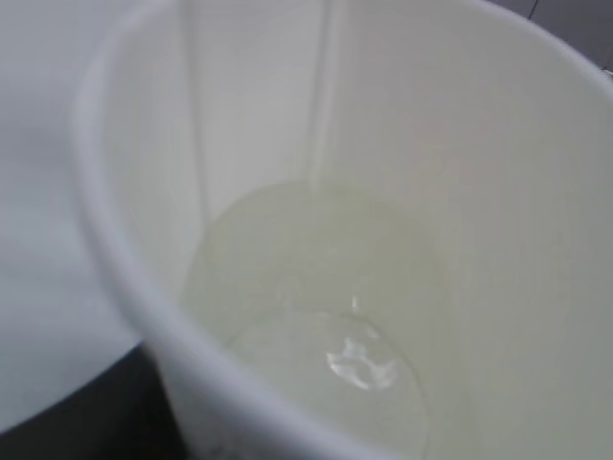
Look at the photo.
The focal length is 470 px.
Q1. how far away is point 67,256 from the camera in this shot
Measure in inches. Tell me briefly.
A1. About 8.2 in from the camera.

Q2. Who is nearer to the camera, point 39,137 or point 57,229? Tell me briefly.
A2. That would be point 57,229.

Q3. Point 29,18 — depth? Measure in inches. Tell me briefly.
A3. 14.1 in from the camera.

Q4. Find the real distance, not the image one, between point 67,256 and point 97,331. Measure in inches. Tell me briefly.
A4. 1.7 in

